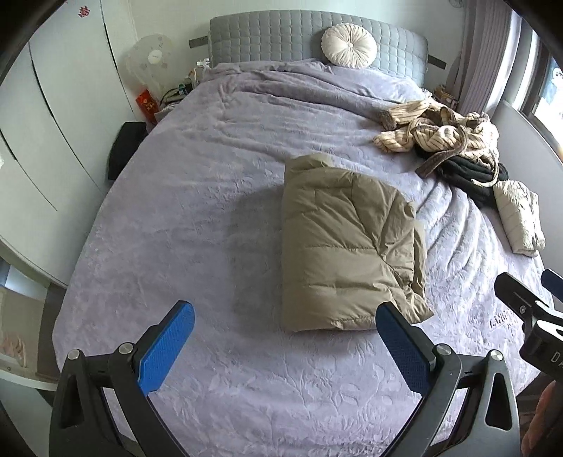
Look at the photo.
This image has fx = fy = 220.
- Work out how far the tan puffer jacket at column 345, row 246 is from the camera's viewpoint.
- about 0.35 metres
- How far back from the lens is the lilac bed cover at column 211, row 197?
- about 0.56 metres
- I want to know how far the surface at column 143, row 132 is from the camera.
- about 1.35 metres
- I need to know which of the surface at column 413, row 365 and the surface at column 106, row 151 is farther from the camera.
- the surface at column 106, row 151
- For the log: distance between the lilac bed cover at column 211, row 197 and the tan puffer jacket at column 345, row 246?
- about 0.39 metres
- Report the point-to-point distance between the surface at column 326, row 419 and the surface at column 304, row 70.
- about 1.48 metres
